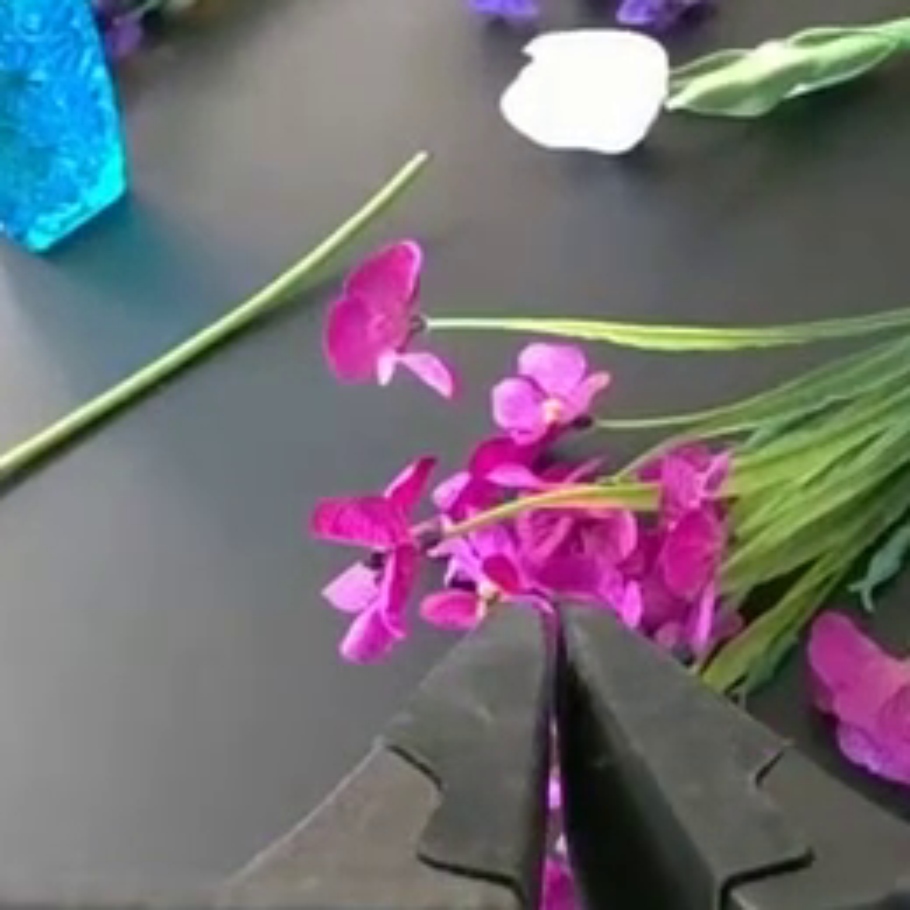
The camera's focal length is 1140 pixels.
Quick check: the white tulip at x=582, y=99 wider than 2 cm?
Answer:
Yes
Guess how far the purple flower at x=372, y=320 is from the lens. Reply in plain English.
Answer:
The purple flower at x=372, y=320 sits 25.5 cm from the camera.
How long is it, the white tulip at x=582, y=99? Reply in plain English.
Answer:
Along its longest axis, the white tulip at x=582, y=99 measures 5.0 cm.
